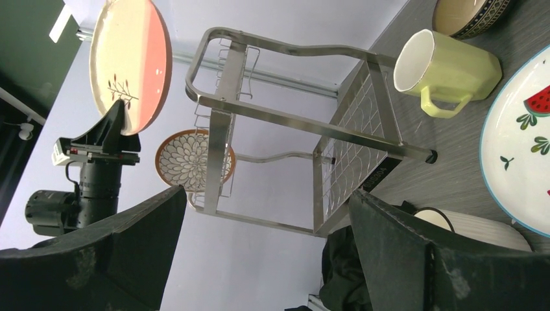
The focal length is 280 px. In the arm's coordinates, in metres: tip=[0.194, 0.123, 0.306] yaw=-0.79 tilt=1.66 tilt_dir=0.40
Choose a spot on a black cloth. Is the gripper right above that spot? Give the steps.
Black cloth: at (344, 291)
Where the gripper would land: right of the picture
Offset right in the picture ≈ -0.281 m
Offset up in the picture ≈ 0.178 m
Picture right, in the arm's axes = (cos(yaw), sin(yaw)) = (cos(-0.79), sin(-0.79)) = (0.704, -0.710)
Picture up, in the arm's axes = (-sin(yaw), cos(yaw)) = (0.710, 0.704)
Move = offset right × picture right + offset up × picture up = -0.281 × (0.704, -0.710) + 0.178 × (0.710, 0.704) = (-0.071, 0.325) m
Goal = tip + move = (0.194, 0.123) + (-0.071, 0.325) = (0.123, 0.448) m
Distance to move = √((-0.071)² + 0.325²) = 0.333 m
Lined up (within 0.02 m)? 0.333 ≥ 0.02, so no
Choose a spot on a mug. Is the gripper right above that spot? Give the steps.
Mug: at (447, 71)
Where the gripper would land: right of the picture
Offset right in the picture ≈ 0.074 m (measured in the arm's xy plane; from this camera angle, the point appears left of the landing spot)
Offset up in the picture ≈ 0.225 m
Picture right, in the arm's axes = (cos(yaw), sin(yaw)) = (cos(-0.79), sin(-0.79)) = (0.704, -0.710)
Picture up, in the arm's axes = (-sin(yaw), cos(yaw)) = (0.710, 0.704)
Move = offset right × picture right + offset up × picture up = 0.074 × (0.704, -0.710) + 0.225 × (0.710, 0.704) = (0.212, 0.106) m
Goal = tip + move = (0.194, 0.123) + (0.212, 0.106) = (0.406, 0.229) m
Distance to move = √(0.212² + 0.106²) = 0.237 m
Lined up (within 0.02 m)? 0.237 ≥ 0.02, so no
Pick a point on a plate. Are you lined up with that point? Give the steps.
Plate: at (514, 148)
Where the gripper would land: right of the picture
Offset right in the picture ≈ 0.017 m (measured in the arm's xy plane; from this camera angle, the point appears left of the landing spot)
Offset up in the picture ≈ 0.162 m
Picture right, in the arm's axes = (cos(yaw), sin(yaw)) = (cos(-0.79), sin(-0.79)) = (0.704, -0.710)
Picture up, in the arm's axes = (-sin(yaw), cos(yaw)) = (0.710, 0.704)
Move = offset right × picture right + offset up × picture up = 0.017 × (0.704, -0.710) + 0.162 × (0.710, 0.704) = (0.127, 0.102) m
Goal = tip + move = (0.194, 0.123) + (0.127, 0.102) = (0.321, 0.225) m
Distance to move = √(0.127² + 0.102²) = 0.163 m
Lined up (within 0.02 m)? 0.163 ≥ 0.02, so no
